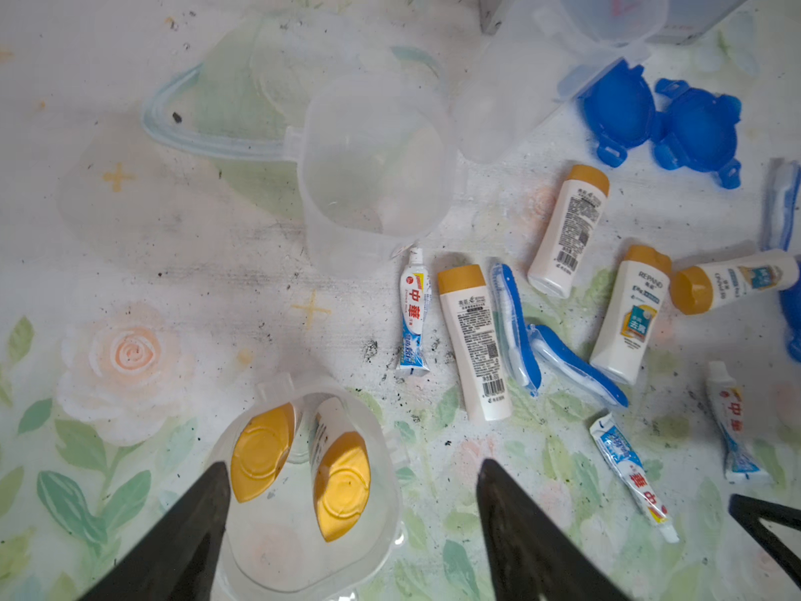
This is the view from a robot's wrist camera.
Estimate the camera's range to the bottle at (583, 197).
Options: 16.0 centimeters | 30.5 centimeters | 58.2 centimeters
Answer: 30.5 centimeters
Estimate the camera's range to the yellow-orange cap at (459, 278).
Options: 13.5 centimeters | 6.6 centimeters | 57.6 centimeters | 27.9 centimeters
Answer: 27.9 centimeters
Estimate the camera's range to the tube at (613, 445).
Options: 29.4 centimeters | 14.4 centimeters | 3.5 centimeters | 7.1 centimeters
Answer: 29.4 centimeters
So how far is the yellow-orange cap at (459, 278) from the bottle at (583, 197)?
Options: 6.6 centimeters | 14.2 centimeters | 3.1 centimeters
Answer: 14.2 centimeters
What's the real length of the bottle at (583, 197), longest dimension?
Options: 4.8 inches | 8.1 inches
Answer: 4.8 inches
